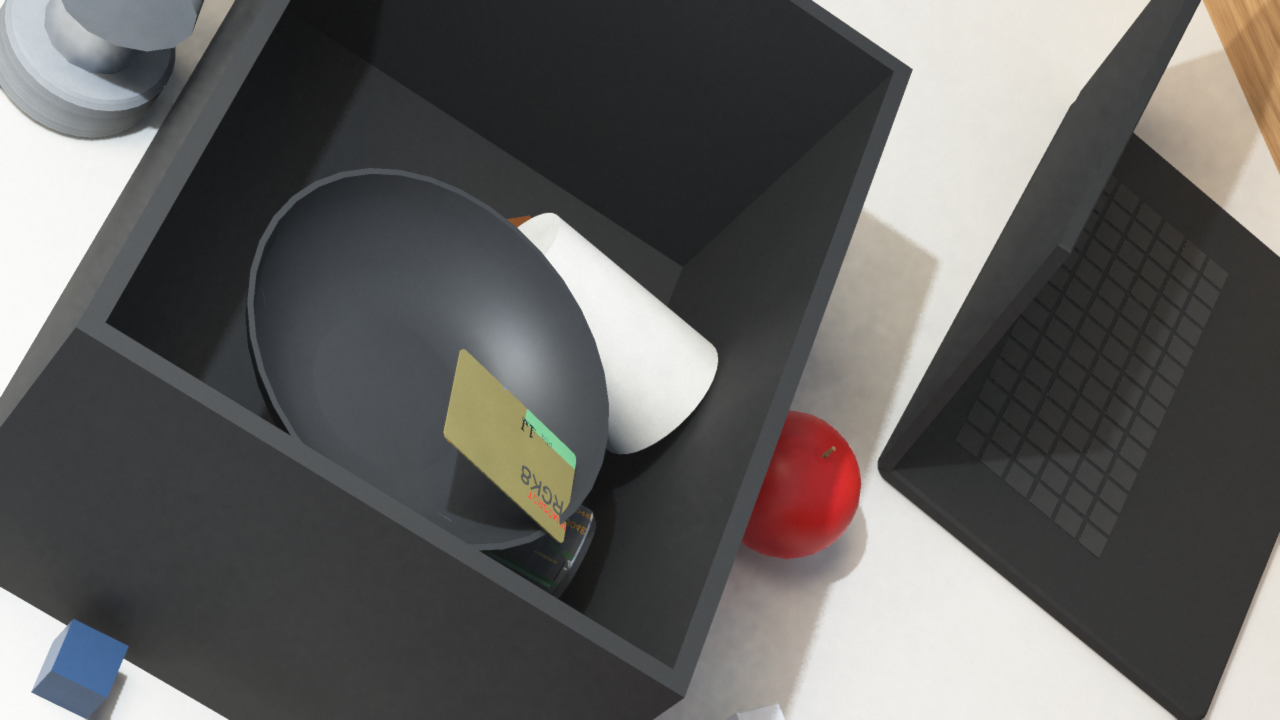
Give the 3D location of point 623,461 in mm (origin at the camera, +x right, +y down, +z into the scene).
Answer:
(-9, 53, 1498)

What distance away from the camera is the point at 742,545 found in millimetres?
1561

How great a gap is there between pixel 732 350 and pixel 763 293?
34 millimetres

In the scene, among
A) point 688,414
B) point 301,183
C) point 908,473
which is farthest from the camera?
point 908,473

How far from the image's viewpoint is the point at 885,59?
1.460 meters

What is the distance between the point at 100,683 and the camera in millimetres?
1305

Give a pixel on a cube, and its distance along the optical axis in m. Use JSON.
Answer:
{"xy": [79, 669], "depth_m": 1.303}

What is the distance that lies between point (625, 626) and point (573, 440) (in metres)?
0.093

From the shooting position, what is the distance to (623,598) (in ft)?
4.443

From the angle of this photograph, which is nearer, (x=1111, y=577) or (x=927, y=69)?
(x=1111, y=577)

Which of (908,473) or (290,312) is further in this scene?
(908,473)

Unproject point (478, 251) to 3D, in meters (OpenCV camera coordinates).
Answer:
(-0.077, -0.052, 1.375)

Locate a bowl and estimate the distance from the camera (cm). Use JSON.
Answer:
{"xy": [396, 330], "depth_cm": 135.5}

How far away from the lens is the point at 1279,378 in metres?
1.818

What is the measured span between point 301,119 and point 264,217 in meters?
0.069

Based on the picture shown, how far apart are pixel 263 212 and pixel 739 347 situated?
0.267 m

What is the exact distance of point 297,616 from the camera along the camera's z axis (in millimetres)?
1271

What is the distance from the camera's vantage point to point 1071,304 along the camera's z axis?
1753 millimetres

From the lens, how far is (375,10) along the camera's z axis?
5.067ft
